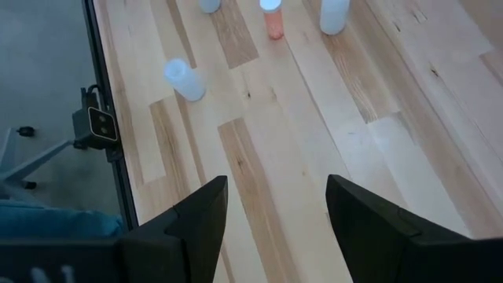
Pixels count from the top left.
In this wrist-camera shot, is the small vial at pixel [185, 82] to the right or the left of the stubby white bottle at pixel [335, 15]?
left
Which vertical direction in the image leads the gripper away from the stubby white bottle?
down
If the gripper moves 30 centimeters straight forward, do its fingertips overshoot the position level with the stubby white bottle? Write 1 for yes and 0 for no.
1
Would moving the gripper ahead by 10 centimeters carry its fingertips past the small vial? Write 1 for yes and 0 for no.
0
